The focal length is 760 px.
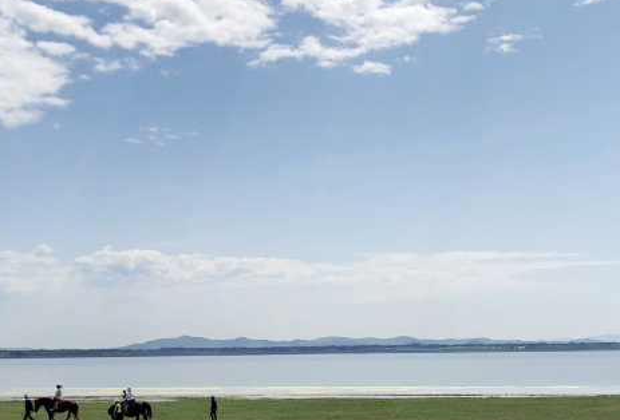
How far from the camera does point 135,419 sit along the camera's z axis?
53471mm

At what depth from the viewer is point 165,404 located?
227 feet

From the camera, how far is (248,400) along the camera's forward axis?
240ft

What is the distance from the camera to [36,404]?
53.0 meters

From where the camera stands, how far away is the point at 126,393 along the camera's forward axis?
53.0 m

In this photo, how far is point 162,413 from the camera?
5928cm

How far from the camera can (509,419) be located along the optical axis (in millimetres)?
50054

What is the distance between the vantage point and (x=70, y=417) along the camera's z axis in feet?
189
